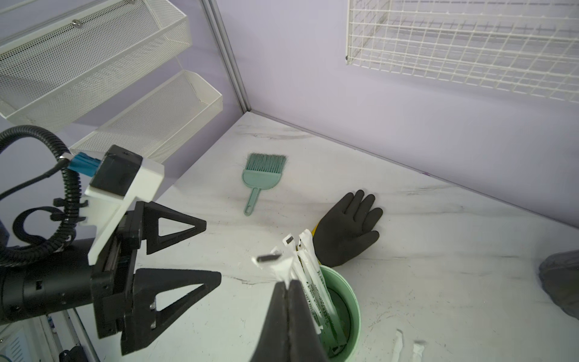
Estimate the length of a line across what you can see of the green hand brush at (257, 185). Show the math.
Physical size ≈ 18.5 cm
Opposite edges: (249, 215), (267, 154)
Size in the image = √((267 - 249)² + (215 - 154)²) = 64 px
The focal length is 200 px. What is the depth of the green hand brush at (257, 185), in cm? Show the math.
Depth = focal length × physical size / size in the image = 200 × 18.5 / 64 = 57.8 cm
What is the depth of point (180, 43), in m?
0.42
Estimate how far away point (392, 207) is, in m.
0.48
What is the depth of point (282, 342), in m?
0.06
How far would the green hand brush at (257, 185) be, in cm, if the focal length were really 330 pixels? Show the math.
Depth = focal length × physical size / size in the image = 330 × 18.5 / 64 = 95.4 cm
